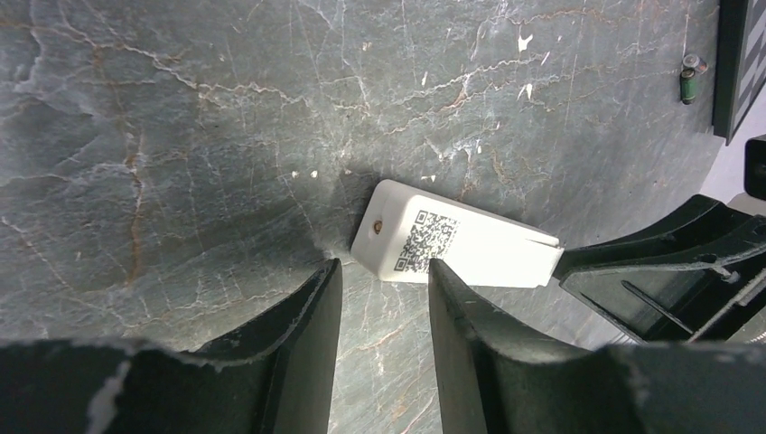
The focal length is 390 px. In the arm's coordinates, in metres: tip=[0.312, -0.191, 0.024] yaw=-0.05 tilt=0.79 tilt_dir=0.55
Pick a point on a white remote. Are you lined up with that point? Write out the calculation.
White remote: at (421, 226)
Spot straight below the gripper: (384, 266)
Offset right in the picture ≈ 0.014 m
Offset up in the picture ≈ 0.015 m
Picture right, in the arm's axes = (cos(yaw), sin(yaw)) = (cos(-0.05), sin(-0.05)) = (0.999, -0.050)
Picture up, in the arm's axes = (-sin(yaw), cos(yaw)) = (0.050, 0.999)
Move = offset right × picture right + offset up × picture up = 0.014 × (0.999, -0.050) + 0.015 × (0.050, 0.999) = (0.015, 0.014) m
Goal = tip + move = (0.312, -0.191) + (0.015, 0.014) = (0.327, -0.177) m
Distance to move = √(0.015² + 0.014²) = 0.021 m
Lined up (within 0.02 m)? 0.021 ≥ 0.02, so no
